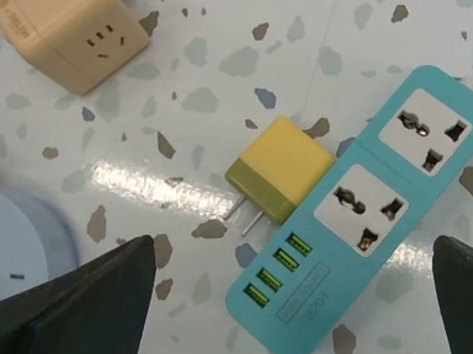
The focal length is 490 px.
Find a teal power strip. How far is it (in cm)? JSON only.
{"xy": [293, 293], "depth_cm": 22.6}
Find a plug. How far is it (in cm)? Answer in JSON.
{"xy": [58, 7], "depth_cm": 24.0}
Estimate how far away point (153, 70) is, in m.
0.291
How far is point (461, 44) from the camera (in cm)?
27.4
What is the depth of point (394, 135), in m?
0.236
